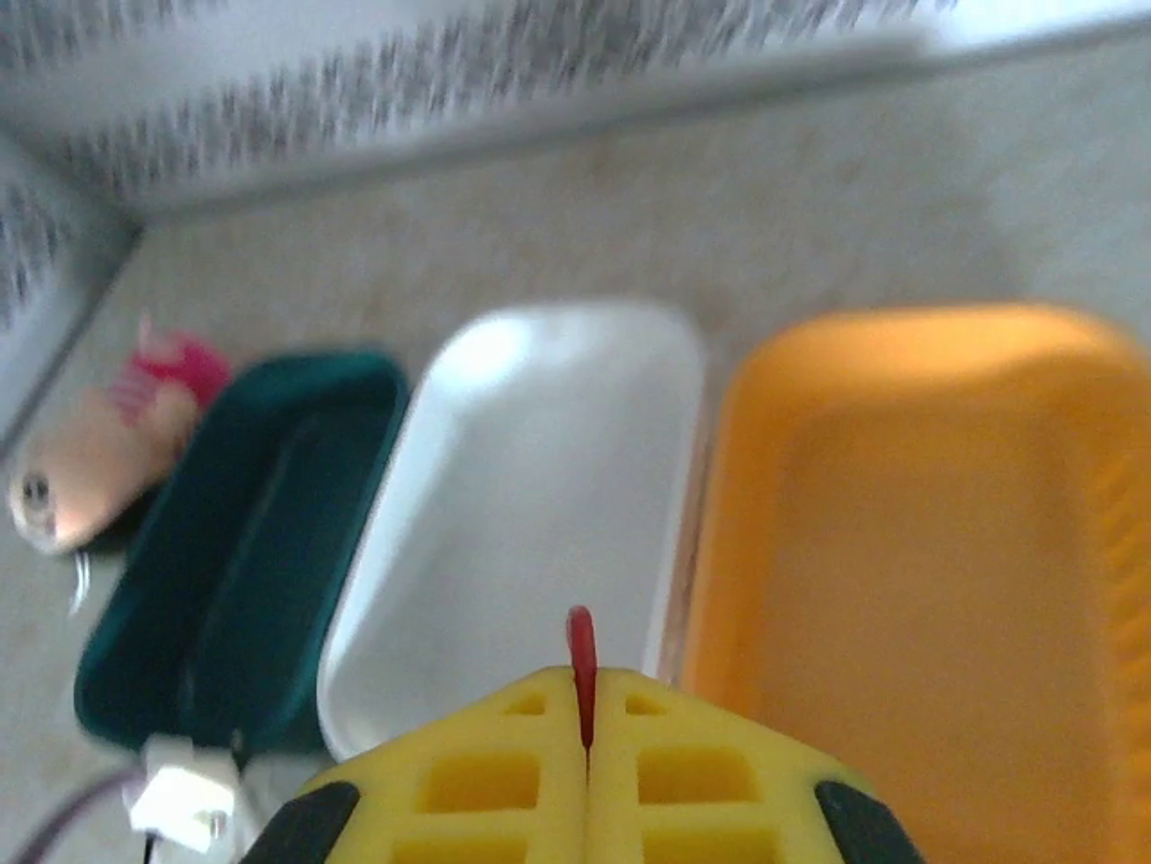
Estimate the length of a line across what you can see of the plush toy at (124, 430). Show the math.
Actual size ≈ 17.4 cm
Edges: (26, 537), (205, 344)
Size in the image = sqrt((205 - 26)^2 + (537 - 344)^2) = 263 px
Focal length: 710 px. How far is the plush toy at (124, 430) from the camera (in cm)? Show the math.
Distance from the camera = focal length * actual size / size in the image = 710 * 17.4 / 263 = 47.0 cm
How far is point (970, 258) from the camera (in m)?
0.382
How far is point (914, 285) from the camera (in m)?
0.387
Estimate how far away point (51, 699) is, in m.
0.479
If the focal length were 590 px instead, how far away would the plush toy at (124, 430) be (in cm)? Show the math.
Distance from the camera = focal length * actual size / size in the image = 590 * 17.4 / 263 = 39.0 cm
